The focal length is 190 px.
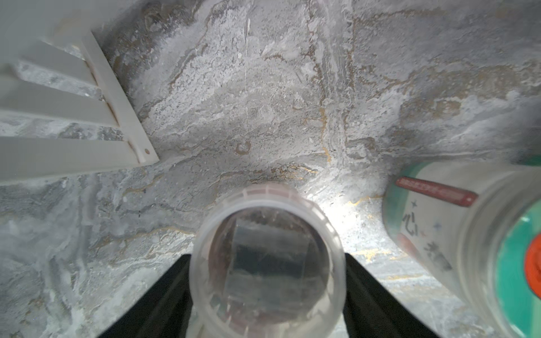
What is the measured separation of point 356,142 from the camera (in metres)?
0.167

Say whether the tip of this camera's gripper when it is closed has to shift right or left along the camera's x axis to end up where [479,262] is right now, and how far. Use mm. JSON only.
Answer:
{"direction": "right", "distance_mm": 99}

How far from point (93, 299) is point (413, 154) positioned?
0.331m

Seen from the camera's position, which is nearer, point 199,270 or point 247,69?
point 199,270

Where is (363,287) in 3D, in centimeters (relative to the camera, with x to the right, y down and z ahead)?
(3.7, 4.6, 7.1)

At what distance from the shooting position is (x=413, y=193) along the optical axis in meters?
0.138

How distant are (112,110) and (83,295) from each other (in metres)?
0.178

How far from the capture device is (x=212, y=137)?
0.174m

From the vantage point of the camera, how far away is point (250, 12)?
0.167 metres

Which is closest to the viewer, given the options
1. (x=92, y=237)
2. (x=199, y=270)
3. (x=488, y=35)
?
(x=199, y=270)

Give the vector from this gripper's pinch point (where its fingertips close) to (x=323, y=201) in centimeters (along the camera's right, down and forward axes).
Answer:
(5.2, -1.4, 7.6)

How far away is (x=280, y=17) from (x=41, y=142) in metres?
0.181

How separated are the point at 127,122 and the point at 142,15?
9.5 cm

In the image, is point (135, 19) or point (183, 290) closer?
point (183, 290)

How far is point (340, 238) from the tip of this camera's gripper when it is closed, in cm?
10.4

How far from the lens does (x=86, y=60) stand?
15.5cm

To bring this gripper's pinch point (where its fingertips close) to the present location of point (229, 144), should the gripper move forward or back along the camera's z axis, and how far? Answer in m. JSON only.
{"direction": "forward", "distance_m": 0.078}

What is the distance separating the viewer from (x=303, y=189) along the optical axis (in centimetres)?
17.2

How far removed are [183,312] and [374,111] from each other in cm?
18.5

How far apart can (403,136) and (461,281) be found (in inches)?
4.09

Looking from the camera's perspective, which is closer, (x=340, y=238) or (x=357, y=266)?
(x=357, y=266)

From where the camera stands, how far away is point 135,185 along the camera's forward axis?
0.594ft

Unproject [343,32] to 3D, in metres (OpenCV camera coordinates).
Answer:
(0.067, -0.102, 0.163)

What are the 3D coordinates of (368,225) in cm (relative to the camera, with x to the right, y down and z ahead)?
(9.2, 5.6, 17.0)

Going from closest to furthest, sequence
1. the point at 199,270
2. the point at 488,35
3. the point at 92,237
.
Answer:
the point at 199,270, the point at 488,35, the point at 92,237

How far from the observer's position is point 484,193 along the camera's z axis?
0.096m

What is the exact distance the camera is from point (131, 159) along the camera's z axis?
0.496ft
